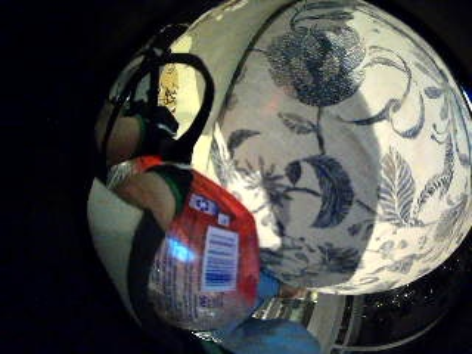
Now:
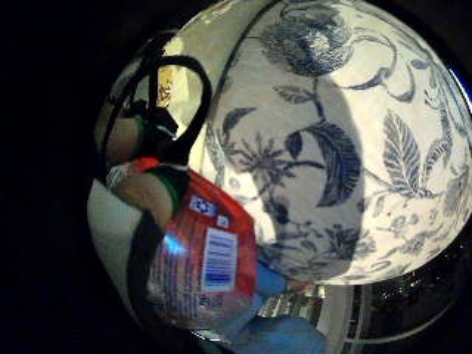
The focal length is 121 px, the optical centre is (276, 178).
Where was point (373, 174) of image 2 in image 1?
[366, 205]
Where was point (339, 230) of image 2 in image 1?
[330, 248]
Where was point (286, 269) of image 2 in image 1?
[280, 275]
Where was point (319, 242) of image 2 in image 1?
[311, 256]
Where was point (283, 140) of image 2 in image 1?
[284, 167]
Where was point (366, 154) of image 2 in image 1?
[361, 187]
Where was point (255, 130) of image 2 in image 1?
[258, 154]
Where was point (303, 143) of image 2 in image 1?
[302, 172]
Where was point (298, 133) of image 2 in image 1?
[298, 163]
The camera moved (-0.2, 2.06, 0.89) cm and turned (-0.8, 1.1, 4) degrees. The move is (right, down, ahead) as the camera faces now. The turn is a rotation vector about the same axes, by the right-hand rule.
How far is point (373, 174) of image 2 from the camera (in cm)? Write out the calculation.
In image 1: (366, 205)
Lens distortion: too large to triangulate
Depth ≈ 8.0 cm
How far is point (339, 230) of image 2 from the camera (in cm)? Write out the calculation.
In image 1: (330, 248)
Lens distortion: too large to triangulate
Depth ≈ 11.8 cm
